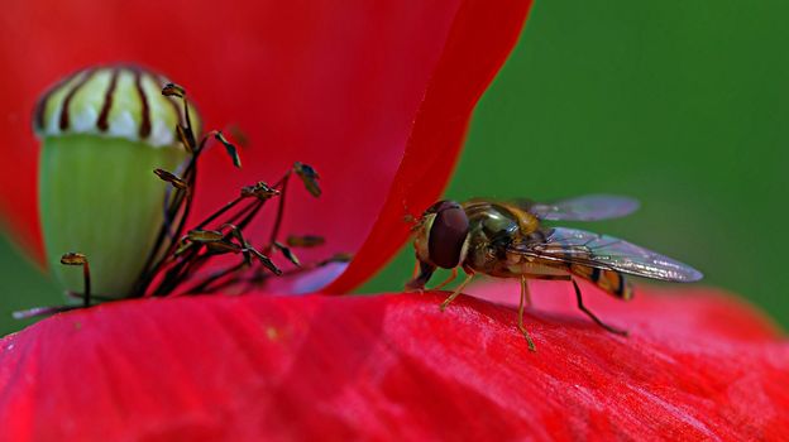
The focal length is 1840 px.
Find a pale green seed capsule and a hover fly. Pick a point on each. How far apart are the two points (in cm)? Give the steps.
Pale green seed capsule: pixel (105, 172), depth ≈ 8.1 cm
Hover fly: pixel (536, 248), depth ≈ 8.0 cm
Difference in the image plane ≈ 1.9 cm
Depth difference = 8.1 − 8.0 = 0.1 cm
Distance = √(difference in the image plane² + depth difference²) = √(1.9² + 0.1²) = 1.9 cm
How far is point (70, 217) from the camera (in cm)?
8.3
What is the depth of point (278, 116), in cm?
9.7
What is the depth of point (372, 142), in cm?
8.8
